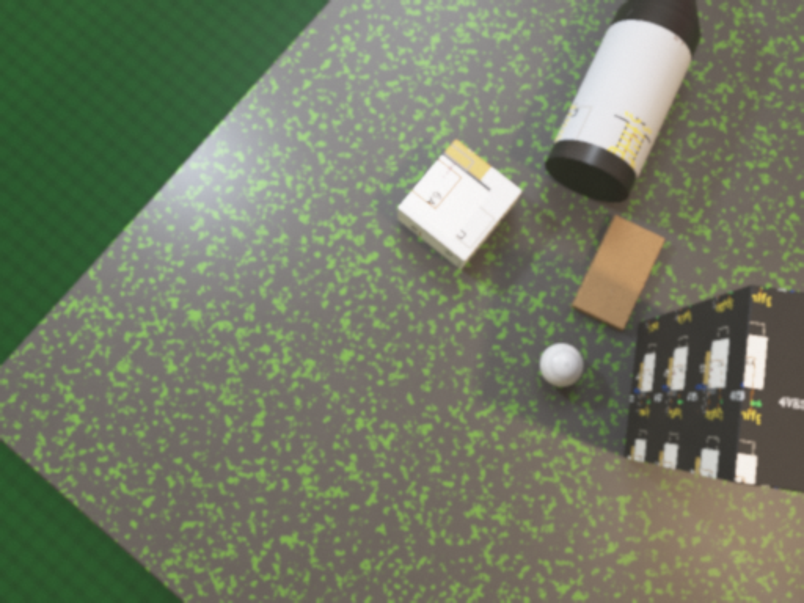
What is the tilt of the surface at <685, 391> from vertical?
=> 0 deg.
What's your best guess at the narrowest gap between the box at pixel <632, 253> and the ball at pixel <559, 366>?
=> 3 centimeters.
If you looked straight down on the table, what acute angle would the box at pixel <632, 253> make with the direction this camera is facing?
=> 22 deg.
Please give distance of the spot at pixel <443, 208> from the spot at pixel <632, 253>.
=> 15 centimeters.
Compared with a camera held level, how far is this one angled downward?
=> 82 deg.
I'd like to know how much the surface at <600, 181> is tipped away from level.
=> 90 deg.
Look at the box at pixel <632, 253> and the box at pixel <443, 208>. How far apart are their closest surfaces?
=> 7 centimeters.
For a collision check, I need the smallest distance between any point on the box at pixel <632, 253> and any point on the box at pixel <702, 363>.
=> 1 centimeter.
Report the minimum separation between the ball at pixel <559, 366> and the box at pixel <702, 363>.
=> 4 centimeters.
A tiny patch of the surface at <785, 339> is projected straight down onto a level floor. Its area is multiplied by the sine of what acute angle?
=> 90 deg.
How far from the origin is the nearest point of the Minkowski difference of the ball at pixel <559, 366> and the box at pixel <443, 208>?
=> 9 centimeters.
